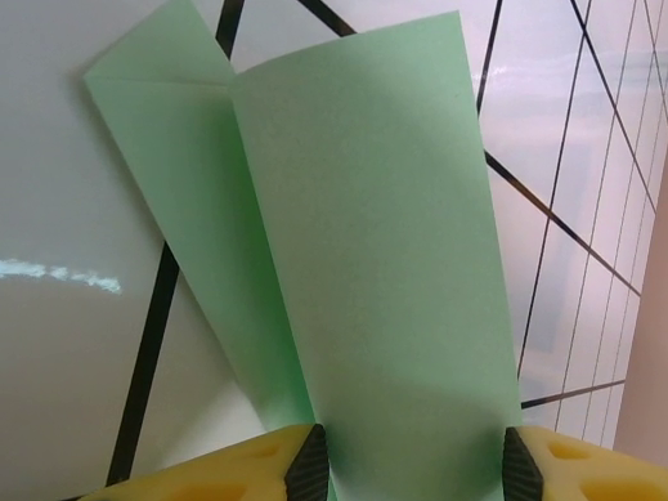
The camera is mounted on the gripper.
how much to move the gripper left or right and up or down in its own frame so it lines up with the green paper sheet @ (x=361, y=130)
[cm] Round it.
left: 1 centimetre, up: 6 centimetres
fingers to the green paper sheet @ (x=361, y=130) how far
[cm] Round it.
6 centimetres
